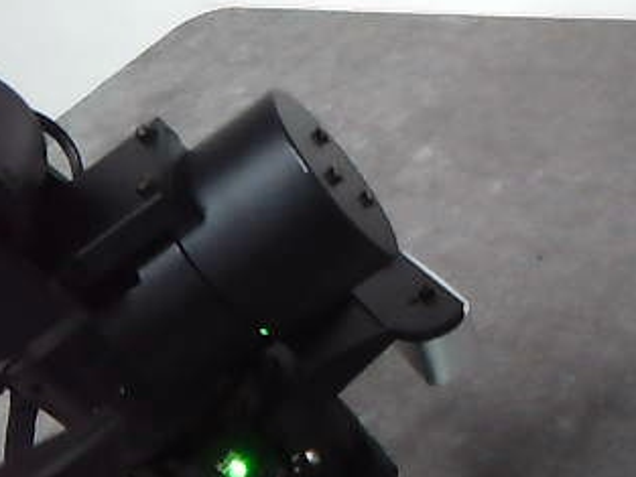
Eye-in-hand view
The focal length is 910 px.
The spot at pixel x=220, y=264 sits 257mm from the camera.
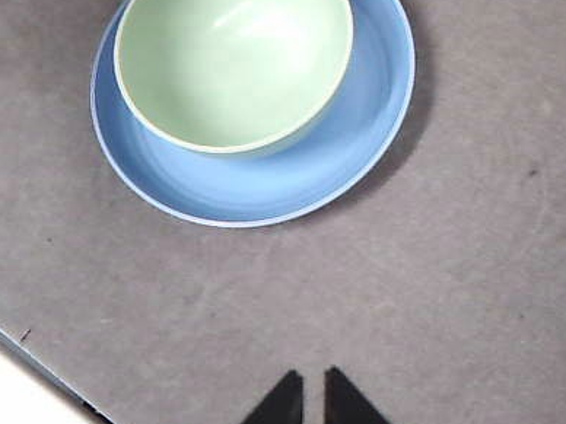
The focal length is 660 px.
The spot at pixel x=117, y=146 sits 427mm from the camera.
